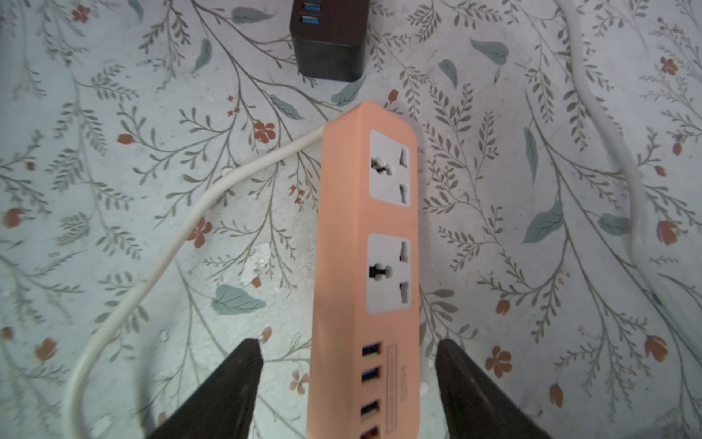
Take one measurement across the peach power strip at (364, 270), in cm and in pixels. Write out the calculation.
True span ≈ 5.6 cm
Edges: (315, 270), (418, 270)
Apparent span = 418 - 315 = 103 px
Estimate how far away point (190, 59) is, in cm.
18.1
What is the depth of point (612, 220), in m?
0.173
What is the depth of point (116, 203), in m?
0.161
